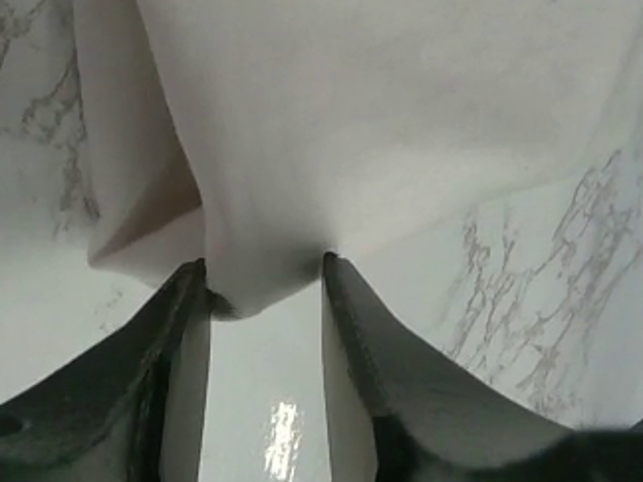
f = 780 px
Input: Guess how far the point at (149, 453) is from the lens.
Output: Around 7.6 cm.
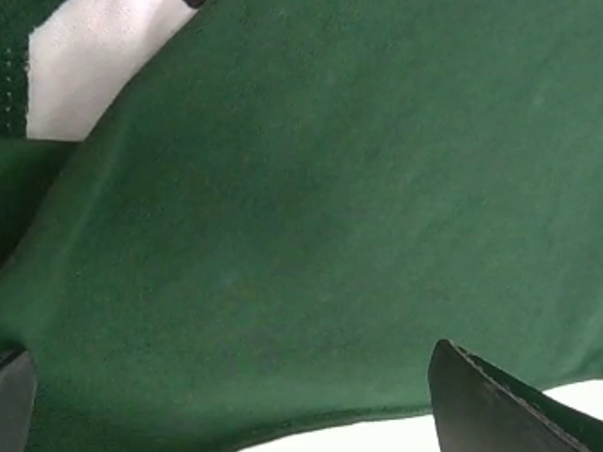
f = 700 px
Input: Guess how far the point at (505, 313) is from the lens.
Output: Around 23.6 cm.
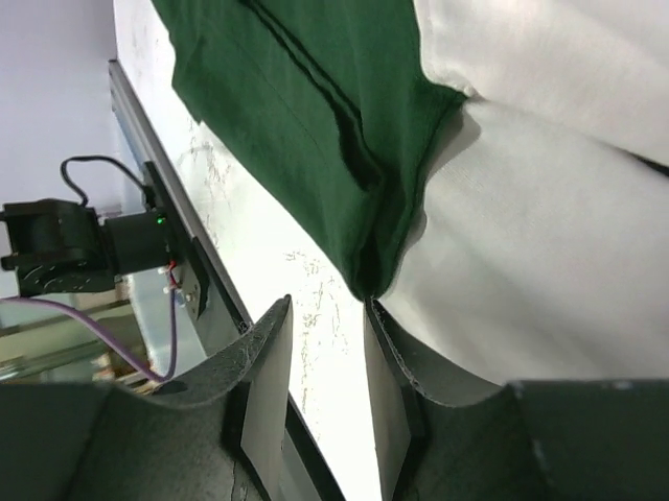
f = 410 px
Input: Guess how far the point at (223, 195) is from the lens.
Output: Around 31.8 cm.
